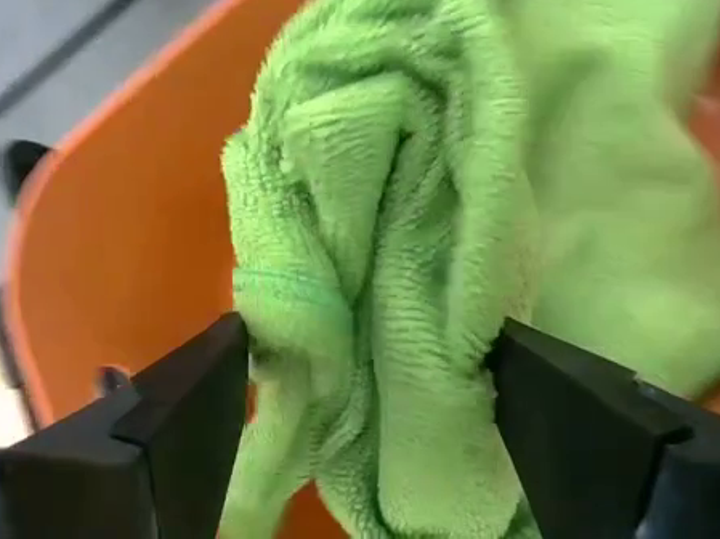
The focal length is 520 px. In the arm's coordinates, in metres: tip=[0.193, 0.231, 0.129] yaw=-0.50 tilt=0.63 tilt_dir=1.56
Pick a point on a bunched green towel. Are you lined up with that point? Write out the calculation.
Bunched green towel: pixel (390, 251)
Where the gripper would land if lowered straight down: (361, 346)
Gap right in the image ≈ 0.007 m
Gap up in the image ≈ 0.019 m
Image right, in the arm's axes = (cos(yaw), sin(yaw)) = (cos(-0.50), sin(-0.50)) = (0.878, -0.479)
Image up, in the arm's axes = (-sin(yaw), cos(yaw)) = (0.479, 0.878)
Move = gap right * image right + gap up * image up = 0.007 * (0.878, -0.479) + 0.019 * (0.479, 0.878) = (0.015, 0.013) m
New position = tip + move = (0.193, 0.231) + (0.015, 0.013) = (0.208, 0.244) m
Distance to move = sqrt(0.015^2 + 0.013^2) = 0.01985 m
Lined up (within 0.02 m)? 0.01985 < 0.02, so yes
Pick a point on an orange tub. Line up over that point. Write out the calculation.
Orange tub: pixel (101, 235)
Where the gripper would land if lowered straight down: (361, 346)
Gap right in the image ≈ -0.121 m
Gap up in the image ≈ 0.046 m
Image right, in the arm's axes = (cos(yaw), sin(yaw)) = (cos(-0.50), sin(-0.50)) = (0.878, -0.479)
Image up, in the arm's axes = (-sin(yaw), cos(yaw)) = (0.479, 0.878)
Move = gap right * image right + gap up * image up = -0.121 * (0.878, -0.479) + 0.046 * (0.479, 0.878) = (-0.084, 0.098) m
New position = tip + move = (0.193, 0.231) + (-0.084, 0.098) = (0.109, 0.329) m
Distance to move = sqrt((-0.084)^2 + 0.098^2) = 0.129 m
Lined up already (within 0.02 m)? 0.129 >= 0.02, so no
